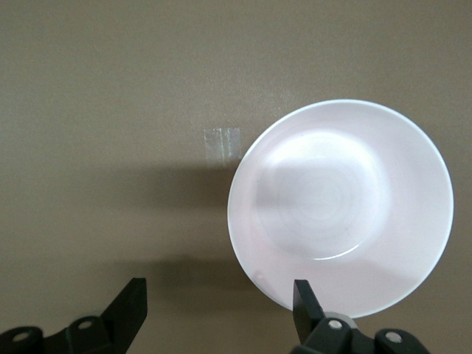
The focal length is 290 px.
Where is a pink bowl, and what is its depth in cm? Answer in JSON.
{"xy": [339, 207], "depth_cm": 18.9}
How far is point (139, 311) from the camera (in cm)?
14.3
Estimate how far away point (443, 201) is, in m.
0.155
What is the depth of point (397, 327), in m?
0.204
